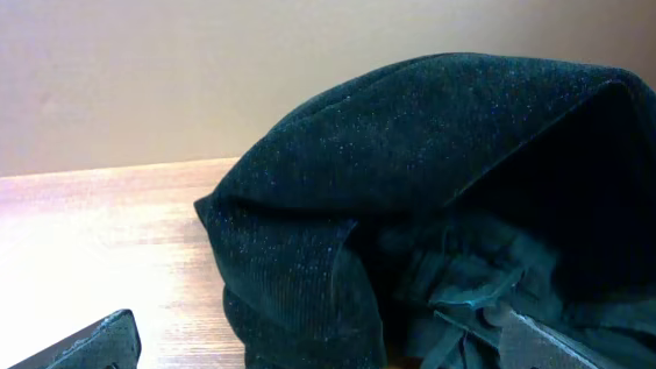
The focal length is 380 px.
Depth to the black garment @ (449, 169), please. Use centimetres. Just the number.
17.6
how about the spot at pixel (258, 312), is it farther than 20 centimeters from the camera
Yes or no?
yes
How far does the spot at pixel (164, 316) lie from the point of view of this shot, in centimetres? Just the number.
34.1
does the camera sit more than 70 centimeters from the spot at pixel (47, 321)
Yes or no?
no
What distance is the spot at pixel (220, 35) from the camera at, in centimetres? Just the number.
53.9
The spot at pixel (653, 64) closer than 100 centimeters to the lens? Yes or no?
yes
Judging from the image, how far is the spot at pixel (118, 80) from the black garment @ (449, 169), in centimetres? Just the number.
56.5
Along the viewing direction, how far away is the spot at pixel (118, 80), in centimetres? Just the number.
57.1
